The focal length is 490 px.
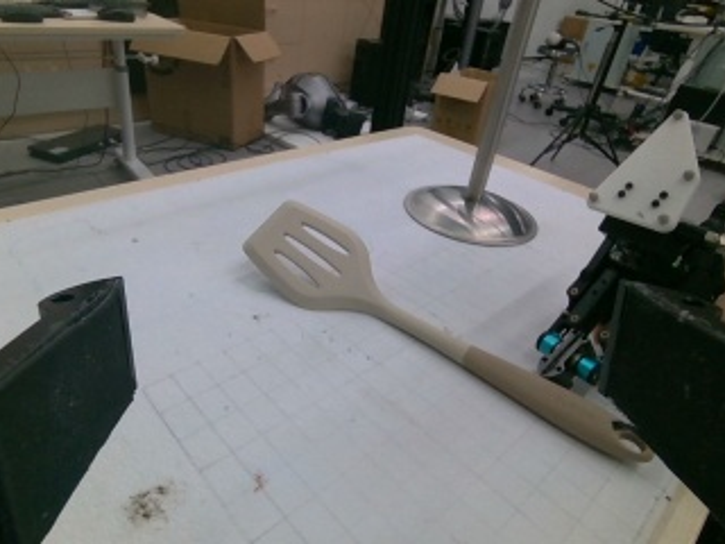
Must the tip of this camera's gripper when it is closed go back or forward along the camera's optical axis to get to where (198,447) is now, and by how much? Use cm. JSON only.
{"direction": "forward", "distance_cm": 14.9}

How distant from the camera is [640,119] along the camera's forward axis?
3481 mm

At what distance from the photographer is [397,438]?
0.29 m

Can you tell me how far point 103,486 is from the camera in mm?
235

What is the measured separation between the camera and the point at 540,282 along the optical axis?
0.47 m

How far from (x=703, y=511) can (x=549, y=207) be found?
0.40 meters

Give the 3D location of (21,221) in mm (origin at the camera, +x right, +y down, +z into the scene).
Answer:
(-318, -48, 430)

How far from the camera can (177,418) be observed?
27.7 centimetres

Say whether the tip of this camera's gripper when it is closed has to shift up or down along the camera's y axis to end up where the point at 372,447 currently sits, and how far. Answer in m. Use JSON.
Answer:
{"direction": "down", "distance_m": 0.093}

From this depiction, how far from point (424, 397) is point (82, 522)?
7.99 inches

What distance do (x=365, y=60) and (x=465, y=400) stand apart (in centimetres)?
307.7

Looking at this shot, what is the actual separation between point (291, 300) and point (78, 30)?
1380mm

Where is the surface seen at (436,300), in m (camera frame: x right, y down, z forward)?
(0.060, 0.024, 0.418)

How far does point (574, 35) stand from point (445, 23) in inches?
35.72

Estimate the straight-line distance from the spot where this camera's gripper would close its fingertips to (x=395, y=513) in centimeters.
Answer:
18.0

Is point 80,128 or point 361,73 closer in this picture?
point 80,128

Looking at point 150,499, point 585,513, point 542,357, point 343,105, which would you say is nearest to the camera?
point 150,499

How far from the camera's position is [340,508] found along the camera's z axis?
249 millimetres

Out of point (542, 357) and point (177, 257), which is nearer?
point (542, 357)

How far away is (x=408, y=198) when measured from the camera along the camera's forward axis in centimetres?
58.0

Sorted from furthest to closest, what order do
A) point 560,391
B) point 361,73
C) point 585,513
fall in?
1. point 361,73
2. point 560,391
3. point 585,513

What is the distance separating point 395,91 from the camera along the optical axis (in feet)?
6.43

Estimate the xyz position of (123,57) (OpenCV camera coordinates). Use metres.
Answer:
(-0.875, -0.785, 1.721)

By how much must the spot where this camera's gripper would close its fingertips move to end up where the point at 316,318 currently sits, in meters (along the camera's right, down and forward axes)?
(-0.035, 0.028, 0.261)

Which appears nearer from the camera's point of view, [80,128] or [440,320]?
[440,320]

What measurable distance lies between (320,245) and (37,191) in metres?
1.85

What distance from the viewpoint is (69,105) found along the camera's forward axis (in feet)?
5.70
